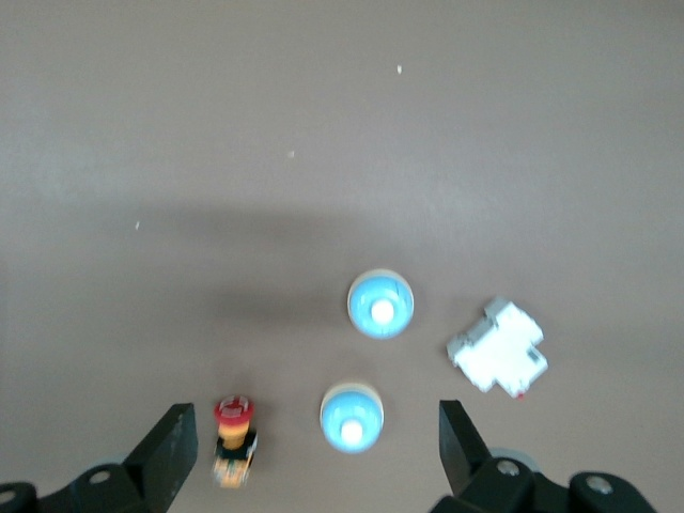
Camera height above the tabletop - 40.4 centimeters
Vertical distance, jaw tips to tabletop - 24.7 centimeters
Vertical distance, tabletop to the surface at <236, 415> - 2.9 centimeters
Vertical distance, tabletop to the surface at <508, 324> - 3.6 centimeters
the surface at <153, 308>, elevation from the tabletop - 0.0 centimeters
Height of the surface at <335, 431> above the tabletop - 3.4 centimeters
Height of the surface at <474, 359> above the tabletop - 3.5 centimeters
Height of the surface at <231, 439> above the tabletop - 2.7 centimeters
